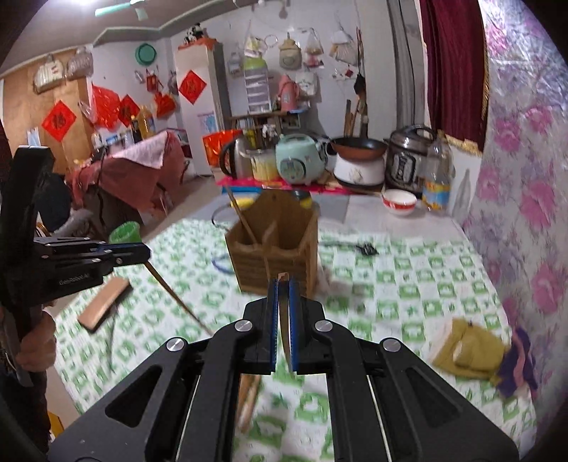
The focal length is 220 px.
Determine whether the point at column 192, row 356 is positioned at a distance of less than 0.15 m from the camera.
yes
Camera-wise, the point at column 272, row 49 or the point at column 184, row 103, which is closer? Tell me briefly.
The point at column 272, row 49.
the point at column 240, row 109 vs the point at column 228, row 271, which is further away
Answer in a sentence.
The point at column 240, row 109 lies farther out.
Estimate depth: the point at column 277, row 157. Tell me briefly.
Looks like 0.95 m.
